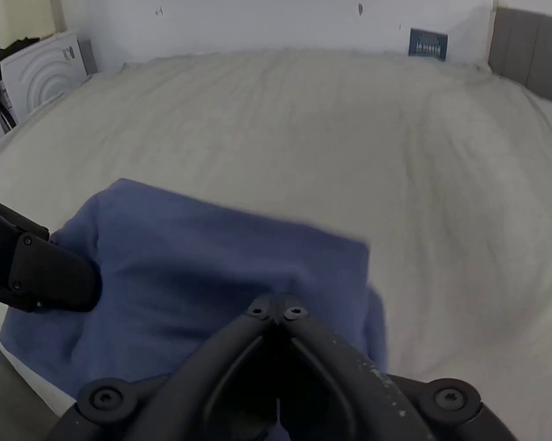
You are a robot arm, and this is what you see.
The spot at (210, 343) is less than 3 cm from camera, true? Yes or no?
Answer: no
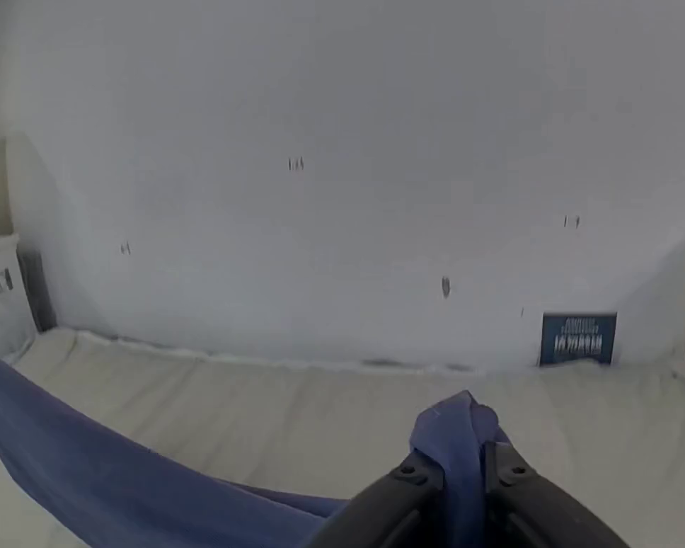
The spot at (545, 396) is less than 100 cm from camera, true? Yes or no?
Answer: yes
